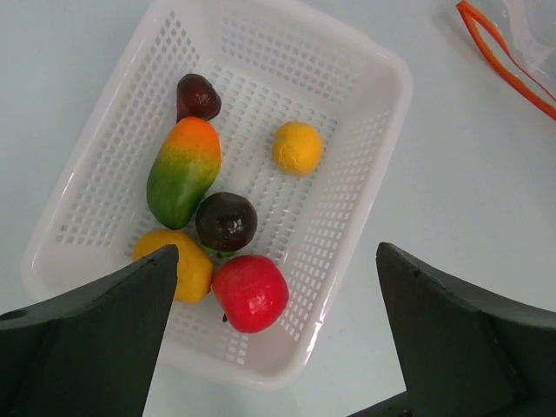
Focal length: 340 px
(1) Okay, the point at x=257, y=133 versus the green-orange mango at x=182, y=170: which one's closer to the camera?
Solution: The green-orange mango at x=182, y=170
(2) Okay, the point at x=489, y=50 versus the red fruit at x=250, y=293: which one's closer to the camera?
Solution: The red fruit at x=250, y=293
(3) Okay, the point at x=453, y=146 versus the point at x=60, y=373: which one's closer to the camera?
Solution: The point at x=60, y=373
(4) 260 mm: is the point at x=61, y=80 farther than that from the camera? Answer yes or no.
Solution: Yes
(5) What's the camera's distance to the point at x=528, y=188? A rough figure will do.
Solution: Approximately 448 mm
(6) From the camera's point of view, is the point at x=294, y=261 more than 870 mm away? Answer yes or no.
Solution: No
